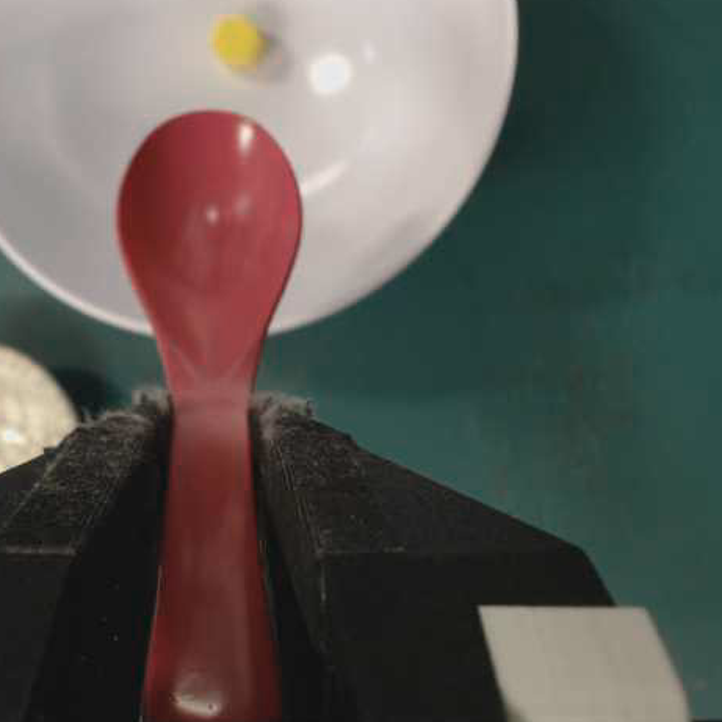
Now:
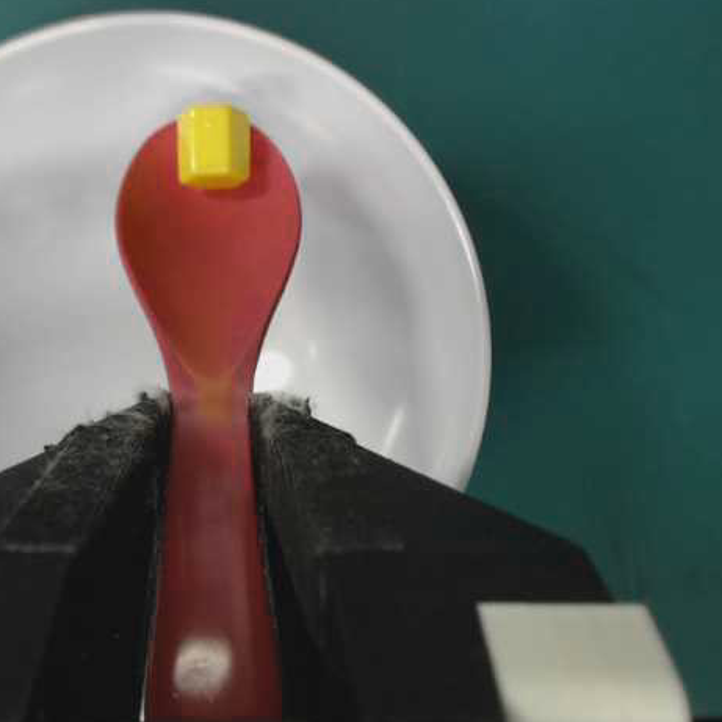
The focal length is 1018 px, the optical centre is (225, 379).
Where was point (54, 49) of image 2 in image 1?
out of view
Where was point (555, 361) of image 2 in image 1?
[587, 93]
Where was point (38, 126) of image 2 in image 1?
out of view
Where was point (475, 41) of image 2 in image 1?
out of view
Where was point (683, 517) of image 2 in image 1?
[685, 232]
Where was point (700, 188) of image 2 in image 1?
out of view
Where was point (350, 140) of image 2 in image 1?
out of view
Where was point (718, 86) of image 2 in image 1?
out of view
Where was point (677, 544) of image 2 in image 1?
[676, 254]
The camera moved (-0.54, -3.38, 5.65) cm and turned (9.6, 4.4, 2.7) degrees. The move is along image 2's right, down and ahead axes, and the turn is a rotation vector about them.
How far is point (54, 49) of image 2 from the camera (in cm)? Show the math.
Same point in image 1: out of view, so can't triangulate
Depth ≈ 23.9 cm
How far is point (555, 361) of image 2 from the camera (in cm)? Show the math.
Same point in image 1: (587, 93)
Lens distortion: small
Without the rotation = (587, 93) rotated by (-9.6, -4.4, -2.7) degrees = (482, 261)
Shift in y = 261 - 361 = -100 px
Pixels from centre = 261 - 379 = -118 px
Depth = (focal length * move down - pixels from centre * move ahead) / shift = (1018 * (-3.38) - (-118) * 5.65) / (-100) = (-3440.84 - (-666.7)) / (-100) = -2774.14 / (-100) = 27.7 cm
